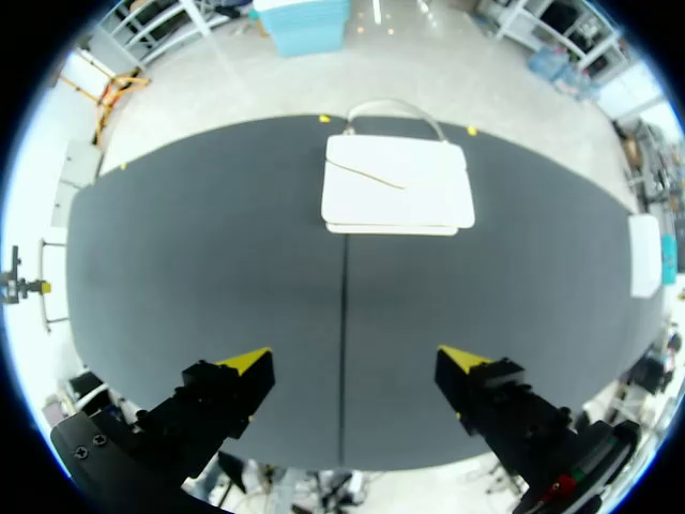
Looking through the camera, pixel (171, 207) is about 32.8 centimetres away.
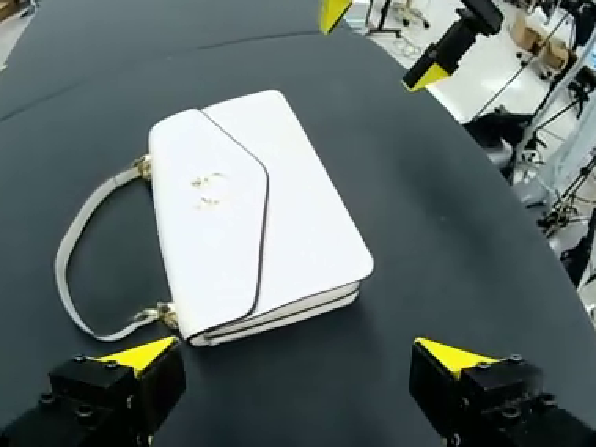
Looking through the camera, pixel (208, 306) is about 19.7 centimetres away.
